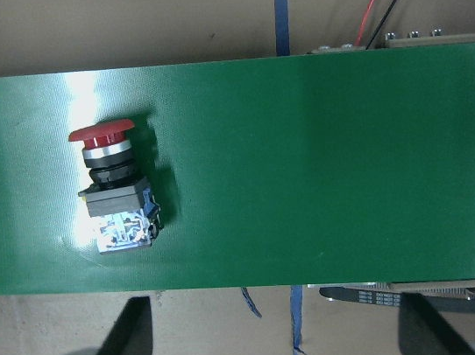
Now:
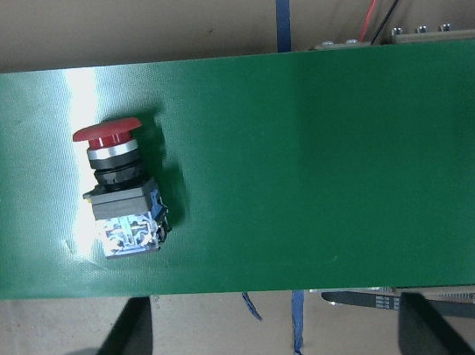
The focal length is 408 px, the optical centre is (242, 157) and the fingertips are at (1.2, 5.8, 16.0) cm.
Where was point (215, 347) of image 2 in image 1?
[215, 344]
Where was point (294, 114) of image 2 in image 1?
[292, 116]
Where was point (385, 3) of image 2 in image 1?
[379, 10]
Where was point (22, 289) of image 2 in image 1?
[20, 285]
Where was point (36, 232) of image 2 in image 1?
[33, 229]
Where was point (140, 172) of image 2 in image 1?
[133, 171]
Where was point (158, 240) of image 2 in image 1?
[150, 237]
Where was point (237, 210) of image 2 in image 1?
[229, 209]
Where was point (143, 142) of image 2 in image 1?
[136, 142]
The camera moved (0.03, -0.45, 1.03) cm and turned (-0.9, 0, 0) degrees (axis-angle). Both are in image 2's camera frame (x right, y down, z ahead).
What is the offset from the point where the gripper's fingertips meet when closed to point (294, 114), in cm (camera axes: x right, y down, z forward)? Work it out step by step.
Same point in image 1: (292, 116)
Lens distortion: small
Without the rotation = (292, 116) rotated by (0.9, 0, 0) degrees = (292, 110)
Disparity in y = 110 - 114 = -4 px, too small to triangulate
Depth: about 24.8 cm
Right of the camera = (x - centre x) * depth / focal length = (294 - 242) * 24.8 / 408 = 3.2 cm
Down from the camera = (y - centre y) * depth / focal length = (114 - 157) * 24.8 / 408 = -2.6 cm
From the fingertips = (right, down, depth) - fingertips = (3.2, -2.6, 24.8) - (1.2, 5.8, 16.0) = (2.0, -8.4, 8.8) cm
Between the fingers? no
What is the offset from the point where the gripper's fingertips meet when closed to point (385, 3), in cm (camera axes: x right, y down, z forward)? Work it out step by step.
Same point in image 1: (379, 10)
Lens distortion: small
Without the rotation = (379, 10) rotated by (0.9, 0, 0) degrees = (380, 3)
Disparity in x = 380 - 385 = -5 px, too small to triangulate
Depth: about 29.9 cm
Right of the camera = (x - centre x) * depth / focal length = (385 - 242) * 29.9 / 408 = 10.5 cm
Down from the camera = (y - centre y) * depth / focal length = (3 - 157) * 29.9 / 408 = -11.3 cm
From the fingertips = (right, down, depth) - fingertips = (10.5, -11.3, 29.9) - (1.2, 5.8, 16.0) = (9.3, -17.1, 13.9) cm
Between the fingers? no
